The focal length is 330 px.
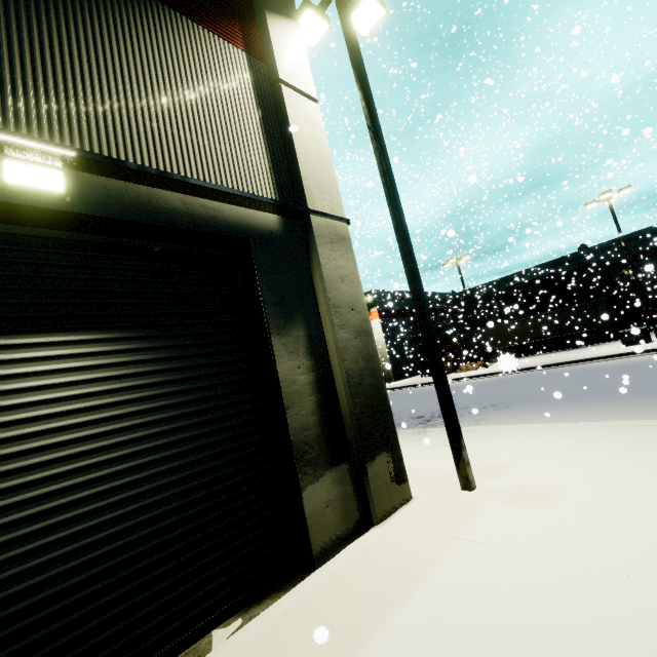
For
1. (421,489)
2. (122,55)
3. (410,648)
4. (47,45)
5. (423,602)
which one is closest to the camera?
(410,648)

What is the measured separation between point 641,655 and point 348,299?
4588 millimetres

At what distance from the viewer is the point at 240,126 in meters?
5.12

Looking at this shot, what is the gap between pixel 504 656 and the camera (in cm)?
237

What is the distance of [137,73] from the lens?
4.16 m

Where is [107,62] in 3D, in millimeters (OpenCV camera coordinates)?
(-2646, -3187, 3930)

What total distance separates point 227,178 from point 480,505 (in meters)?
5.87

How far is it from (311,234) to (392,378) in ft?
109

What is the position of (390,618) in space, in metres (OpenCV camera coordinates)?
(0.55, 2.59, 2.93)

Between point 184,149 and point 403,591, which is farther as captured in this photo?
point 184,149

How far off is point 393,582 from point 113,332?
398cm

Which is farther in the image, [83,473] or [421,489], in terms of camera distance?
[421,489]

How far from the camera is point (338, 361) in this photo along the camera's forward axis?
5035 millimetres

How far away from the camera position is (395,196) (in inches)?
231

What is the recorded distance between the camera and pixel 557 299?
115 feet

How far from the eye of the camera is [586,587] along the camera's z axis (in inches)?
110

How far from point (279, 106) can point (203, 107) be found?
151 centimetres

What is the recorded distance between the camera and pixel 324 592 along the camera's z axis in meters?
3.50

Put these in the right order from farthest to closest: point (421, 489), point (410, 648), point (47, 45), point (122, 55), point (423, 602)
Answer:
1. point (421, 489)
2. point (122, 55)
3. point (47, 45)
4. point (423, 602)
5. point (410, 648)

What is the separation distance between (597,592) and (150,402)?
4.52m

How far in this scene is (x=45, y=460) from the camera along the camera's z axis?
117 inches

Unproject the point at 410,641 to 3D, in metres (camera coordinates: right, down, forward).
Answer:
(0.66, 2.53, 2.65)

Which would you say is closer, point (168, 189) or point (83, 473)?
point (83, 473)
